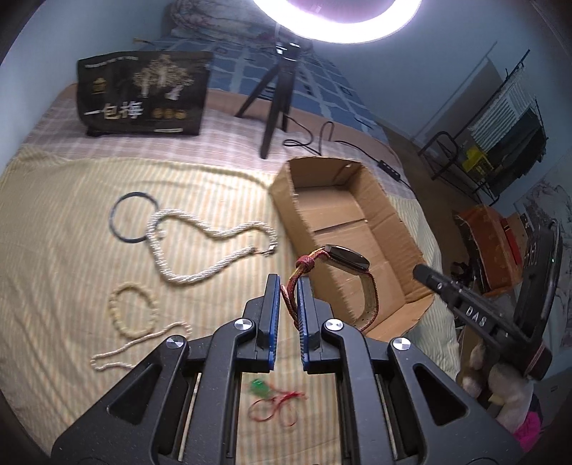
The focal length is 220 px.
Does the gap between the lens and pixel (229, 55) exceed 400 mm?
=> yes
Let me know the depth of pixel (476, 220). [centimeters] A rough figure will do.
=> approx. 121 cm
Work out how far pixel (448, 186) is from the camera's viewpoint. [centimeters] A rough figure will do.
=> approx. 173 cm
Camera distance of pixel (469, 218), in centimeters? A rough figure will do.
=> approx. 126 cm
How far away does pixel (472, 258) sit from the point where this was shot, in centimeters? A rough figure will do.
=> approx. 121 cm
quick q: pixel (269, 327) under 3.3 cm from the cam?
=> no
